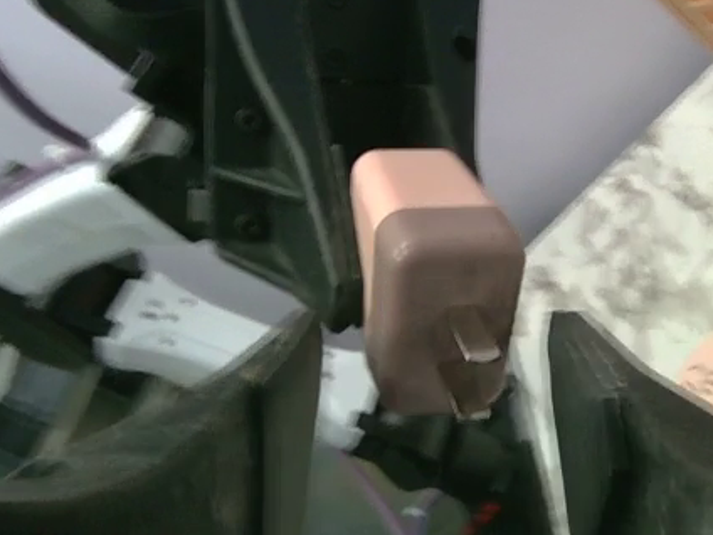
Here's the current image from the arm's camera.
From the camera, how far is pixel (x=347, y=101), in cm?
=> 21.7cm
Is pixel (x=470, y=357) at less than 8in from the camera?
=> yes
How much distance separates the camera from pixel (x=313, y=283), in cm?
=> 17.2cm
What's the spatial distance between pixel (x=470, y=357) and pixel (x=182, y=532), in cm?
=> 7.4cm
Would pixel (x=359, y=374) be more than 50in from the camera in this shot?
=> no
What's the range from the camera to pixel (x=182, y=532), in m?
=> 0.072m
